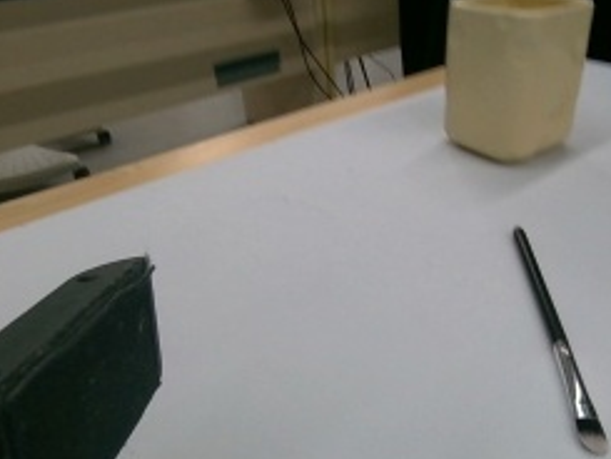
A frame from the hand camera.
Would you say the cup at (x=514, y=68) or pixel (x=11, y=38) is farther from the camera? Reply in plain English.
=> Seen from the camera, of the cup at (x=514, y=68) and pixel (x=11, y=38) the further one is pixel (x=11, y=38).
how far is the cup at (x=514, y=68) from the brush at (x=559, y=340) in real life
Reply in plain English.
=> The distance separating the brush at (x=559, y=340) and the cup at (x=514, y=68) is roughly 8.0 in.
What is the distance between pixel (x=41, y=288) and pixel (x=11, y=38), measured point to point? Reply in plain English.
=> The 3D distance between pixel (x=41, y=288) and pixel (x=11, y=38) comes to 44.5 in.
Pick the nearer of pixel (x=300, y=360) and pixel (x=230, y=268). Reply in plain English.
=> Between pixel (x=300, y=360) and pixel (x=230, y=268), the lens is nearest to pixel (x=300, y=360).
Can you tell how far the brush at (x=559, y=340) is from the camera? Reply in plain English.
=> Seen from the camera, the brush at (x=559, y=340) lies at a depth of 9.4 in.
Out of pixel (x=233, y=360) and pixel (x=120, y=432), which one is the farther away? Reply in plain English.
=> For pixel (x=233, y=360) versus pixel (x=120, y=432), the deeper object is pixel (x=233, y=360).
